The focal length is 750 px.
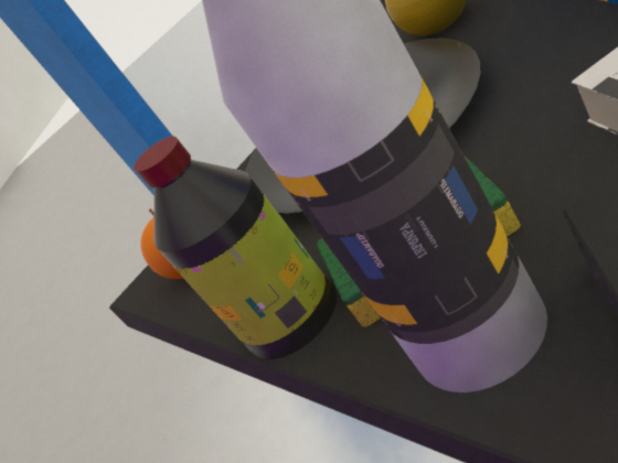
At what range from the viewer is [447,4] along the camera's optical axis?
668 mm

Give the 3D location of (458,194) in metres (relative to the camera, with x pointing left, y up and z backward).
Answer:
(-0.065, 0.016, -0.321)

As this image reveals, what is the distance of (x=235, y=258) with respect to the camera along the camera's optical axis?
0.433 metres

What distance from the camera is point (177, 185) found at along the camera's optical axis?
42.6 cm

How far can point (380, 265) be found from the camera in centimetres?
32.8

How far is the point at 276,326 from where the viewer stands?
0.461m

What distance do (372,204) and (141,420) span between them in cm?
192.5

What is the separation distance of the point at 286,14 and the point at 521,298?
18.0 centimetres

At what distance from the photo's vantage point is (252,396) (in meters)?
1.911

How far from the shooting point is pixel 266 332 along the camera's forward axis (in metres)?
0.464

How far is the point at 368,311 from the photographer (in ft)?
1.463

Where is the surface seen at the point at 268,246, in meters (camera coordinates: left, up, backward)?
(0.024, -0.009, -0.443)

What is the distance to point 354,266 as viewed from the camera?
33.7cm

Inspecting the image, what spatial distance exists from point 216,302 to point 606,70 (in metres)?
0.280

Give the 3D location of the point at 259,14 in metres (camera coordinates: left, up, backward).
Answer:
(0.018, 0.079, -0.272)
